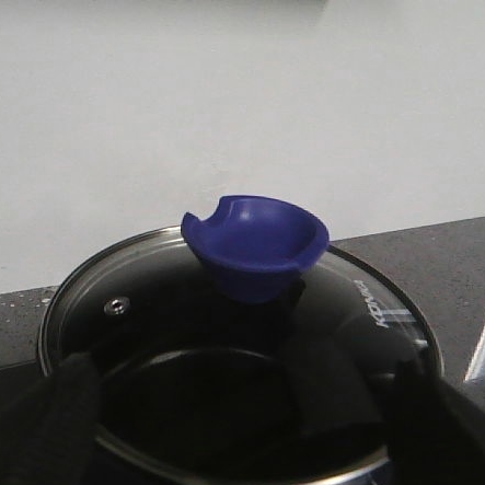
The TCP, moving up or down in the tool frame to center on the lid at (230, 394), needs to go 5.2 cm down.
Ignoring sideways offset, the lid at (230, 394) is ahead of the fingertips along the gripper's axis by 7.0 cm.
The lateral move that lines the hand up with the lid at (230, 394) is 0.5 cm to the left.
